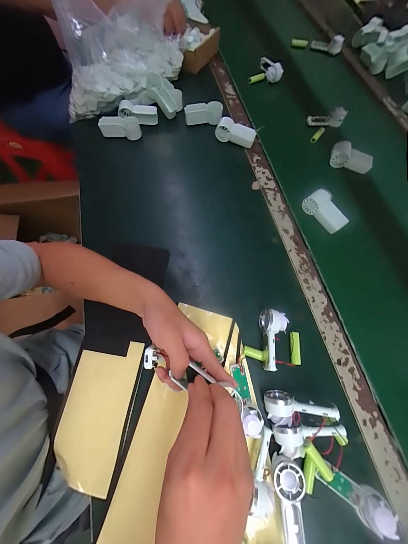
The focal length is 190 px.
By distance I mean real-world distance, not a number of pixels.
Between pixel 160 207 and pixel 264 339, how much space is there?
2.057 feet

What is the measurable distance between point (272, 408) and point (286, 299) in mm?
173

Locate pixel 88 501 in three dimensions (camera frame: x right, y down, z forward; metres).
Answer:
(-0.194, 0.387, 0.327)

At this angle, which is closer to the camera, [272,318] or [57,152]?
[272,318]

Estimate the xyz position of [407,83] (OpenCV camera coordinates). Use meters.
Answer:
(0.636, -0.587, 0.605)

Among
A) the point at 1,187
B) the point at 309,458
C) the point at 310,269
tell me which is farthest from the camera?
the point at 1,187

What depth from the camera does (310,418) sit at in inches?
11.40

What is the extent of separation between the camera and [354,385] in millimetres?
316

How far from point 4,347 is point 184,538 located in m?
0.296

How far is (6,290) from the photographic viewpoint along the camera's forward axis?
10.06 inches

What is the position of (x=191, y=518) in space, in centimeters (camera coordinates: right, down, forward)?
(-0.8, 16.6, 13.0)

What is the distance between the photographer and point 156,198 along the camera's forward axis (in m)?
0.713

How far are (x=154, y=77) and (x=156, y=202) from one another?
336mm

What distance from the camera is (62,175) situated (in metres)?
0.852

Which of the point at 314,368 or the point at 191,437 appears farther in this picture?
the point at 314,368

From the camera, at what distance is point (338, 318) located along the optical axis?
0.356m

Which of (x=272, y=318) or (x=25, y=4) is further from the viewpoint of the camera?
(x=25, y=4)

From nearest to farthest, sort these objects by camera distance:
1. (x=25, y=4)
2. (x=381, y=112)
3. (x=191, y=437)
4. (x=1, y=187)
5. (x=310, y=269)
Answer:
(x=191, y=437) < (x=310, y=269) < (x=25, y=4) < (x=381, y=112) < (x=1, y=187)

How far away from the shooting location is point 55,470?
301mm

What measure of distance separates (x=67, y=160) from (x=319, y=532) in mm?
1237

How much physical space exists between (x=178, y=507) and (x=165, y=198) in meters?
0.733

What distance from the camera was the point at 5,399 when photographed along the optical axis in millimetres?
245

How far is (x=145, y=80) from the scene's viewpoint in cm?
50.2
